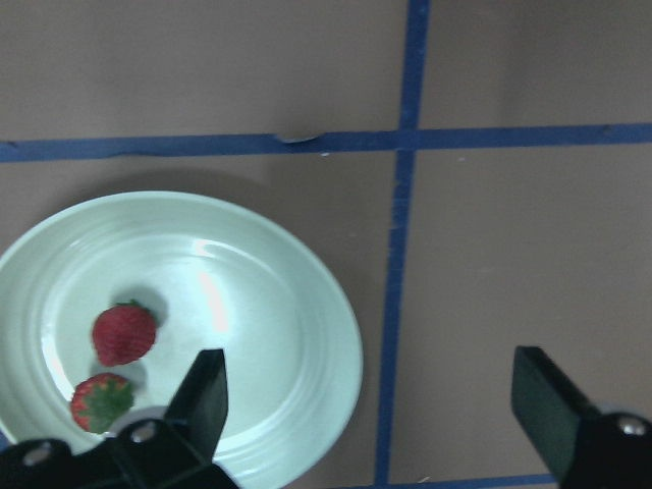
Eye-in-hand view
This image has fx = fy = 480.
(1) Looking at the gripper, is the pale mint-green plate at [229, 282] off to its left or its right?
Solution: Left.
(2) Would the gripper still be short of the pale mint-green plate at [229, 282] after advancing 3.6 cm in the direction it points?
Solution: Yes.
